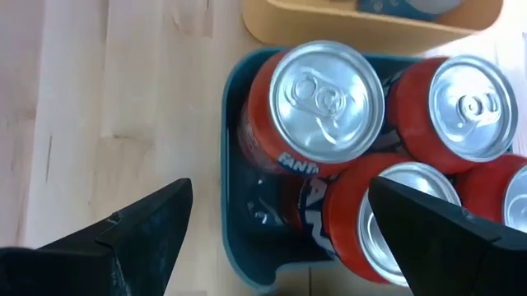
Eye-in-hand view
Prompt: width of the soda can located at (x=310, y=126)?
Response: 2.5 inches

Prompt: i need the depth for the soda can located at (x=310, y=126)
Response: 4.5 inches

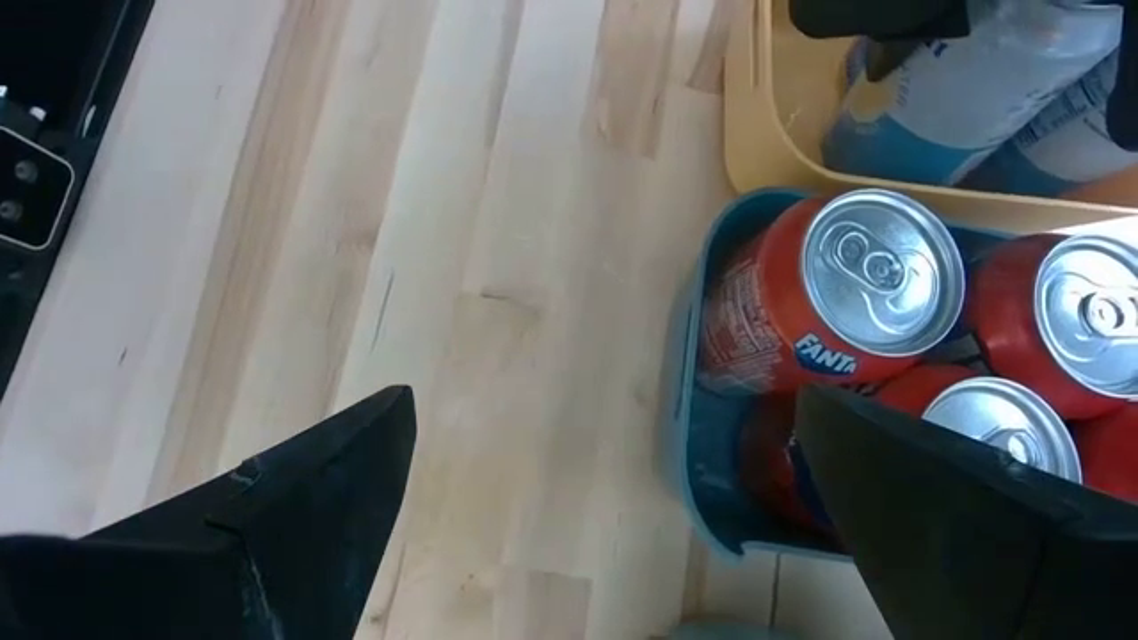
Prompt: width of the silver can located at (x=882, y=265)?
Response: 2.1 inches

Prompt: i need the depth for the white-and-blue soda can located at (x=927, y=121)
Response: 9.0 inches

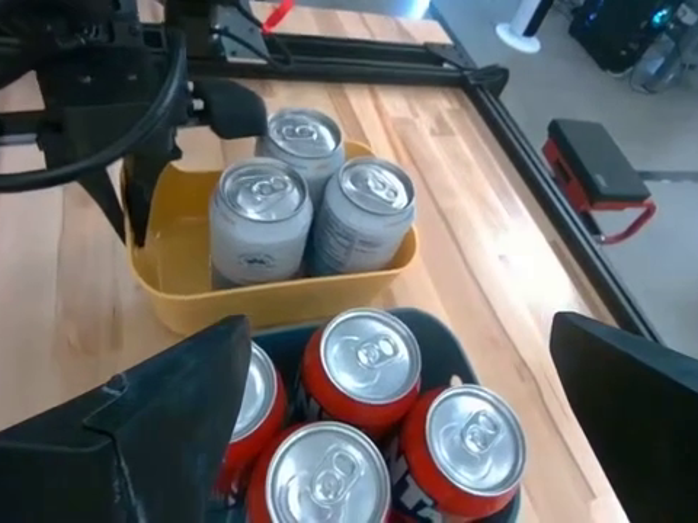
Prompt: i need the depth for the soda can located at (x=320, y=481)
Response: 7.9 inches

